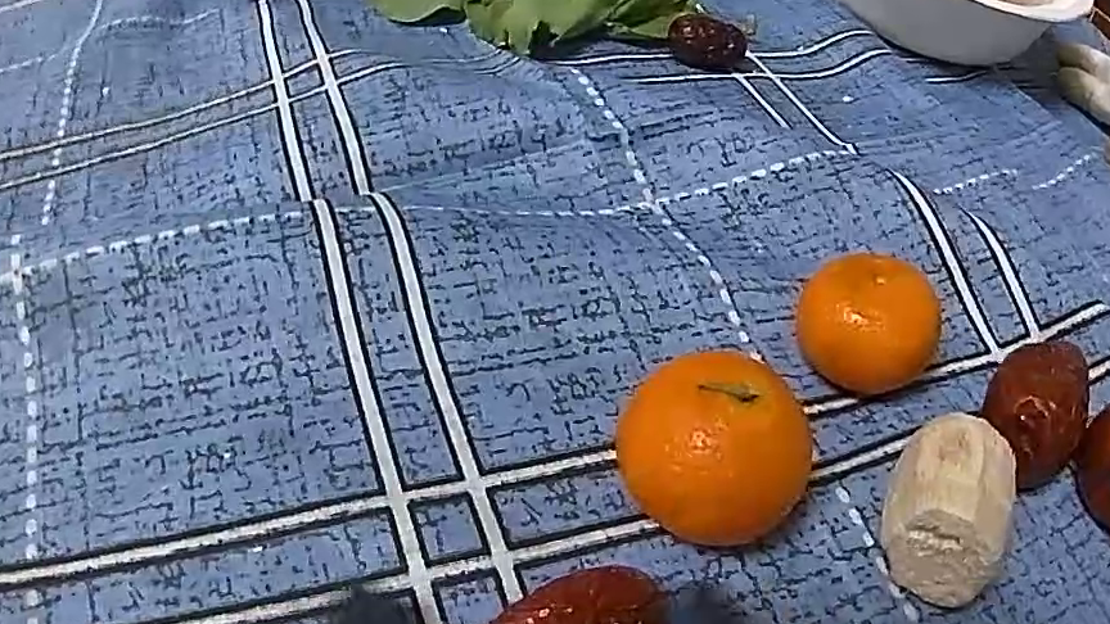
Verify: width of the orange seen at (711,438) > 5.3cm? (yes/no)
no
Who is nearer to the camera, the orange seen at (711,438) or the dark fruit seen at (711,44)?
the orange
